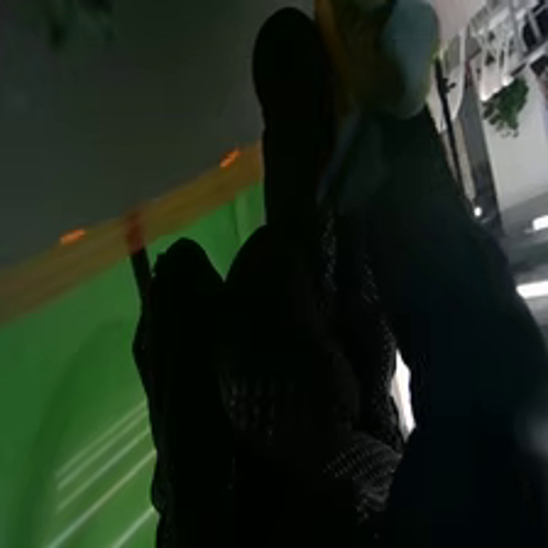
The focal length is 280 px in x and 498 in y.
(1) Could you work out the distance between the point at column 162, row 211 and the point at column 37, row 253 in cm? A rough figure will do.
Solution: 12 cm.
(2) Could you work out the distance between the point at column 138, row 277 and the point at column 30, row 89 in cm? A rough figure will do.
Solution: 30 cm.
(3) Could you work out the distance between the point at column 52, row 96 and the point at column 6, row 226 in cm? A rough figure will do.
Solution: 9 cm.
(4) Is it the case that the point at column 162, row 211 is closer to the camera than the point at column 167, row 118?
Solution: No.
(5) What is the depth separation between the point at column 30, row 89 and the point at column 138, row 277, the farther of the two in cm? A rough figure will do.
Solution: 28 cm.
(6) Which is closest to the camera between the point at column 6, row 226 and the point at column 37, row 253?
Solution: The point at column 6, row 226.
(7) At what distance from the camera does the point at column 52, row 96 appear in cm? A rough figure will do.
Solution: 12 cm.
